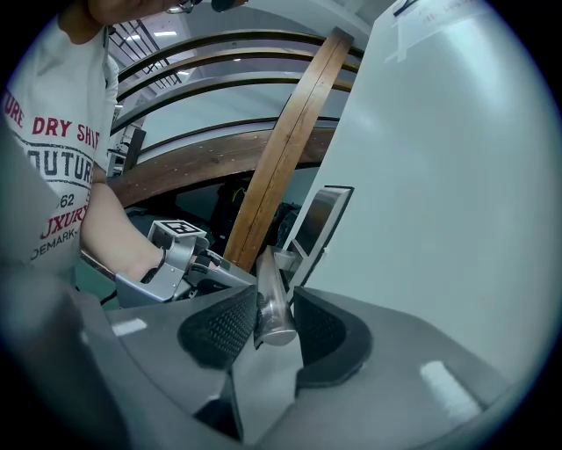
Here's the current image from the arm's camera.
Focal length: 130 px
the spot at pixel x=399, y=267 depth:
77 millimetres
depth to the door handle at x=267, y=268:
137 millimetres
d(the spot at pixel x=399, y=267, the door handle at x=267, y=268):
121 millimetres
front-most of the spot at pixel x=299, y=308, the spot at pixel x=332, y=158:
the spot at pixel x=299, y=308
